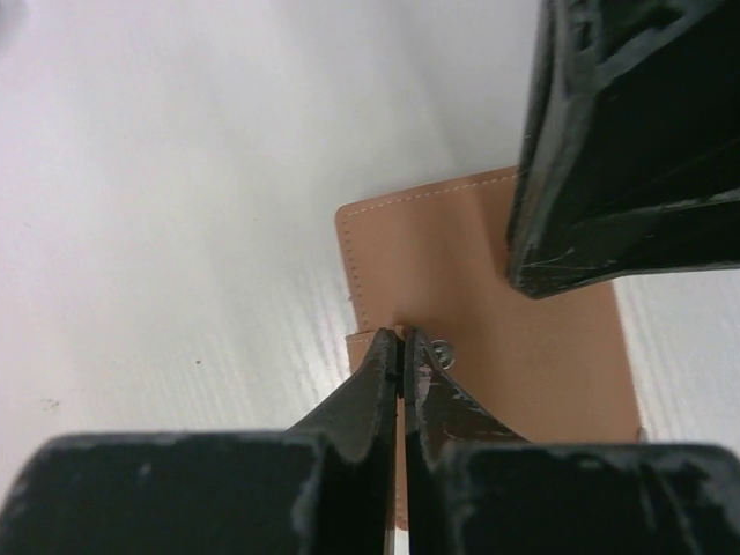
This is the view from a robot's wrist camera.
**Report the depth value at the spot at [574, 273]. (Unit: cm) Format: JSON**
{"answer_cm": 12.0}

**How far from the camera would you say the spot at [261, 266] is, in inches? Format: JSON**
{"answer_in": 7.2}

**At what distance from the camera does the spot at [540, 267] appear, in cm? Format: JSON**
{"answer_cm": 12.0}

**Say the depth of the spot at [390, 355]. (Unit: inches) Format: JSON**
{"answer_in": 4.7}

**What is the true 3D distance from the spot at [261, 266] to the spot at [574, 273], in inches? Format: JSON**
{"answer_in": 4.3}

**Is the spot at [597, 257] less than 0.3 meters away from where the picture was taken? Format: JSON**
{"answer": true}

